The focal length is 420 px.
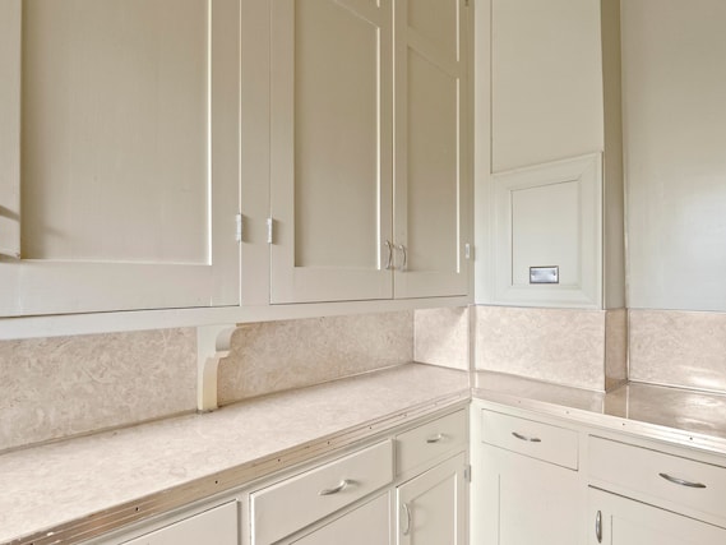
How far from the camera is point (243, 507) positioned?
94 cm

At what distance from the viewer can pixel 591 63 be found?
1.66 metres

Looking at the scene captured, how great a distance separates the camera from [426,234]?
1.69m

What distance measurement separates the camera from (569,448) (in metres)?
1.43

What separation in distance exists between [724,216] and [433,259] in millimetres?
1081

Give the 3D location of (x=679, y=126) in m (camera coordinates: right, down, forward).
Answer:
(1.26, -0.58, 1.70)

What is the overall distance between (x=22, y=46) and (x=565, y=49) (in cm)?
180

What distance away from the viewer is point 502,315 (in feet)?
6.19

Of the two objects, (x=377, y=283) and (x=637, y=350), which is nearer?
(x=377, y=283)

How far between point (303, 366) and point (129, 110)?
1049mm

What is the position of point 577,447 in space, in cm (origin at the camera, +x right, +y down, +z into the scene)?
(71, 58, 142)

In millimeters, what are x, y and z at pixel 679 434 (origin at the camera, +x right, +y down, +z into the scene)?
(897, 460, 1212)

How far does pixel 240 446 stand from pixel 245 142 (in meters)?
0.77

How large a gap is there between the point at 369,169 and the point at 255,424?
885 millimetres

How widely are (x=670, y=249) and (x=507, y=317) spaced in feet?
2.24

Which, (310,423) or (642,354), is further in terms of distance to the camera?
(642,354)

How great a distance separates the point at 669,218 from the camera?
5.62ft

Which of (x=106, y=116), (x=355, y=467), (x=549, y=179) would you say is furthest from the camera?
(x=549, y=179)

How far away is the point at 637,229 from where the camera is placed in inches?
70.4

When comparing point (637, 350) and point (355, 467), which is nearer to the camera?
point (355, 467)

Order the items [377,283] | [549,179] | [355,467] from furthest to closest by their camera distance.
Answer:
[549,179] > [377,283] > [355,467]

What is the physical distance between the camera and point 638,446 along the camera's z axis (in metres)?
1.30

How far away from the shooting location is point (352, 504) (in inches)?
46.7
